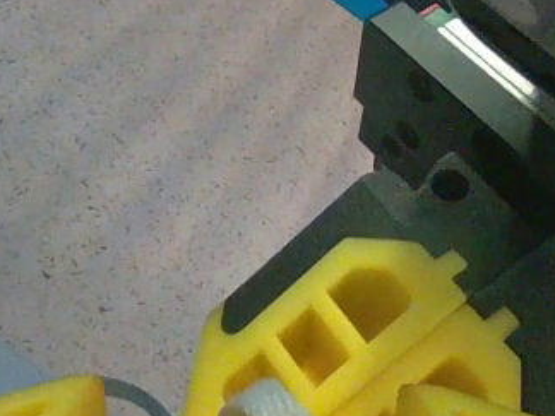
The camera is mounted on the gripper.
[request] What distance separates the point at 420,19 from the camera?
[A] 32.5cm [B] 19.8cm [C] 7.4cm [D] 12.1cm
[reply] D
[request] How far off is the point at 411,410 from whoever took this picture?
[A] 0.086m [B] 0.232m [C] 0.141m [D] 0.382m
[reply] A
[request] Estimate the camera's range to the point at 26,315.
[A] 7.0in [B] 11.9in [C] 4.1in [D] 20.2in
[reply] B
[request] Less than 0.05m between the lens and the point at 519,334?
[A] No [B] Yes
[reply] A
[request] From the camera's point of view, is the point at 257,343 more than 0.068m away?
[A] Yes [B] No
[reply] A
